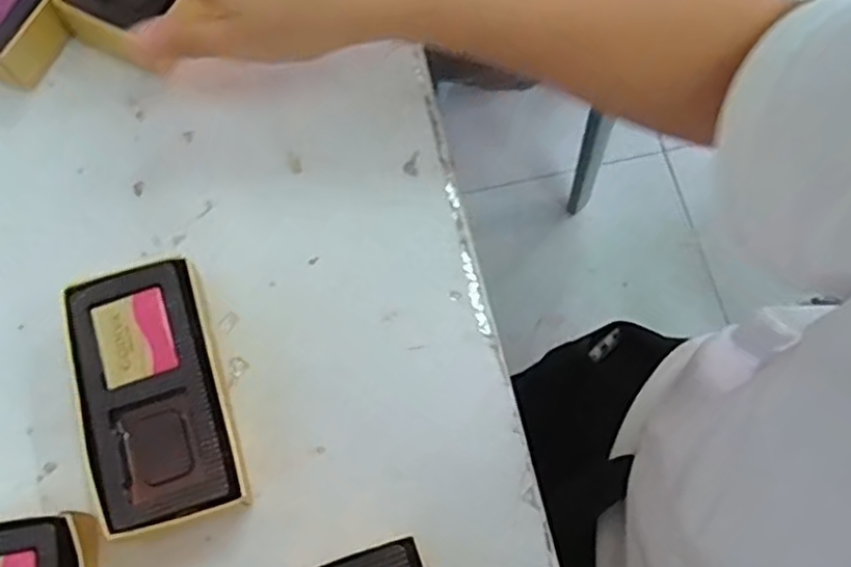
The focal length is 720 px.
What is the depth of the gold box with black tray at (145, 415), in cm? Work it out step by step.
Edge pixels: (117, 272), (180, 523)
Real size: about 11.6 cm
Size in pixels = sqrt((180 - 117)^2 + (523 - 272)^2) = 259 px
Distance from the camera = focal length * real size / size in pixels = 720 * 11.6 / 259 = 32.2 cm
